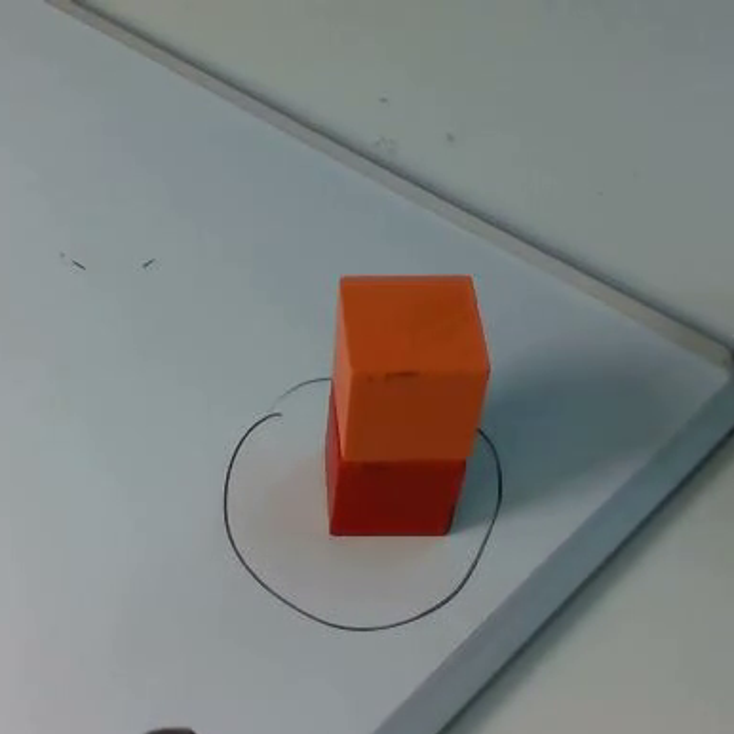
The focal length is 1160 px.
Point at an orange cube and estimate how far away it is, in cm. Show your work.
Location: (411, 360)
Edges: (410, 276), (410, 459)
Apparent size = 459 - 276 = 183 px
True size ~ 6.9 cm
Depth = focal length * true size / apparent size = 1160 * 6.9 / 183 = 43.7 cm
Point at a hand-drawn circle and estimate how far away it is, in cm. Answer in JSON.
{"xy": [428, 609], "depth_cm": 46.6}
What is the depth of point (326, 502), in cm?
50.1
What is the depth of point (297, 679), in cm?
44.5
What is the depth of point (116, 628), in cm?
46.1
